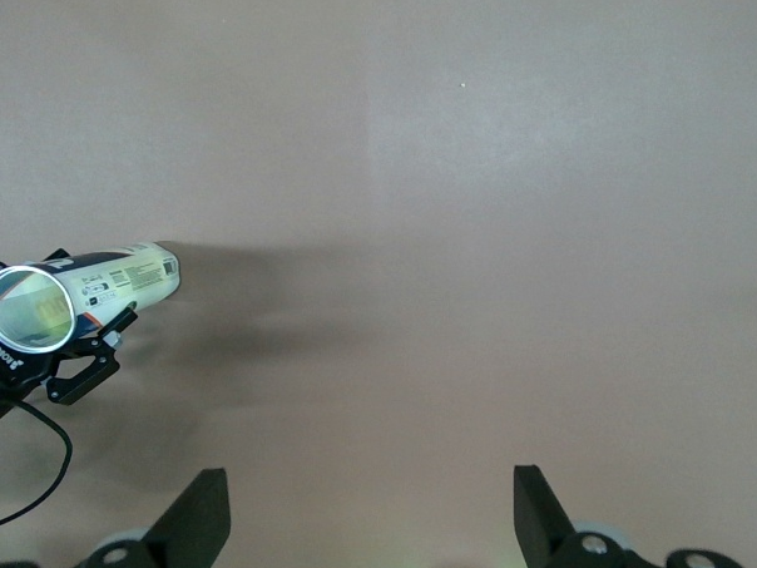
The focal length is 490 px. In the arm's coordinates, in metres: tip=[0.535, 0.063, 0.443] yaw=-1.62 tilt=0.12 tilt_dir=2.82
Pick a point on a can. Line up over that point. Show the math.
Can: pixel (57, 301)
Spot straight below the gripper: (402, 265)
Gap right in the picture: about -0.282 m
Gap up in the picture: about 0.005 m, after correcting for the viewing angle (in raw pixels, the point is below the landing spot)
Picture right, in the arm's axes = (cos(yaw), sin(yaw)) = (cos(-1.62), sin(-1.62)) = (-0.049, -0.999)
Picture up, in the arm's axes = (-sin(yaw), cos(yaw)) = (0.999, -0.049)
Move = gap right * picture right + gap up * picture up = -0.282 * (-0.049, -0.999) + 0.005 * (0.999, -0.049) = (0.019, 0.281) m
Goal = tip + move = (0.535, 0.063) + (0.019, 0.281) = (0.554, 0.344) m
Distance to move = sqrt(0.019^2 + 0.281^2) = 0.282 m
Lined up before the move (within 0.02 m)? 0.282 >= 0.02, so no
